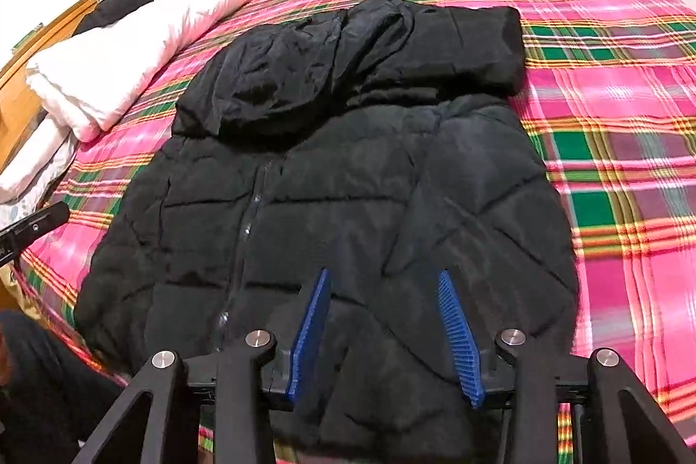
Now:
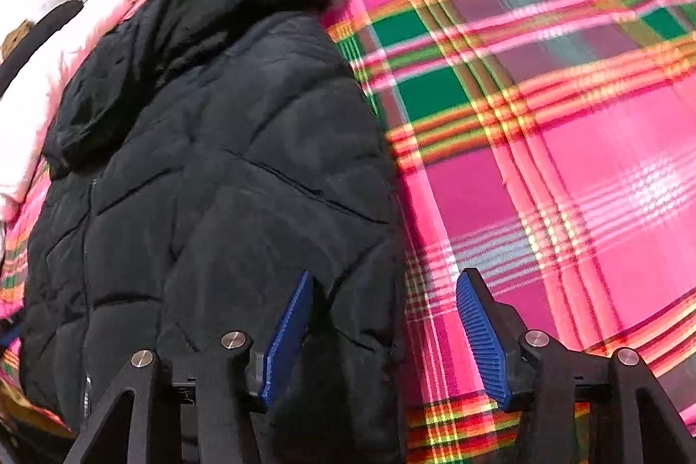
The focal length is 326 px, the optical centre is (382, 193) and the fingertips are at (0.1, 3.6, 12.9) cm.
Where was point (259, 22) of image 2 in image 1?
[467, 95]
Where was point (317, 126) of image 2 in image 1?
[537, 216]
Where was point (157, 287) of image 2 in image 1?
[358, 293]
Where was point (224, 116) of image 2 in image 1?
[450, 174]
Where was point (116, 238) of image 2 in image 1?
[301, 234]
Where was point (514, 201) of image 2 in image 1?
[628, 296]
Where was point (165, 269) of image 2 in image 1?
[373, 281]
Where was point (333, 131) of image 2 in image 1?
[550, 224]
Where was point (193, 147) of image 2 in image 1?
[416, 188]
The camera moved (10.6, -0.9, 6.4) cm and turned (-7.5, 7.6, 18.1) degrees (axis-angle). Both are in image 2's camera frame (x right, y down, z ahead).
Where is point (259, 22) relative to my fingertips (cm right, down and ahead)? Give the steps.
In image 1: (467, 95)
Lens distortion: too large to triangulate
Depth ~ 23.0 cm
Right of the camera ~ -10.2 cm
Down from the camera ~ -14.3 cm
From the fingertips = (right, down, depth) - fingertips = (-10.2, -14.3, 23.0) - (0.1, 3.6, 12.9) = (-10.3, -17.9, 10.1) cm
Between the fingers? no
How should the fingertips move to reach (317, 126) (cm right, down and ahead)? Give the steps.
In image 1: (537, 216)
Lens distortion: too large to triangulate
Depth ~ 15.0 cm
Right of the camera ~ -3.1 cm
Down from the camera ~ -3.2 cm
From the fingertips = (right, down, depth) - fingertips = (-3.1, -3.2, 15.0) - (0.1, 3.6, 12.9) = (-3.2, -6.8, 2.1) cm
Between the fingers? no
